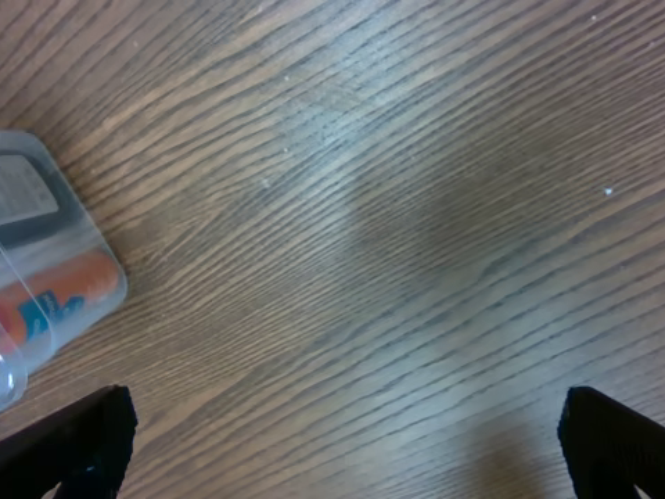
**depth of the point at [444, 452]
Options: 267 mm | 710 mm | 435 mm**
267 mm

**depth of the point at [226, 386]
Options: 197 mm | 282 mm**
282 mm

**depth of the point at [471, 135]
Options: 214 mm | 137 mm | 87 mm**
214 mm

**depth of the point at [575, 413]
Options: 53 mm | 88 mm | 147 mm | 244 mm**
88 mm

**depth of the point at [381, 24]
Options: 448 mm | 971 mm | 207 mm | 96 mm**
207 mm

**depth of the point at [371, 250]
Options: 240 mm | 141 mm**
240 mm

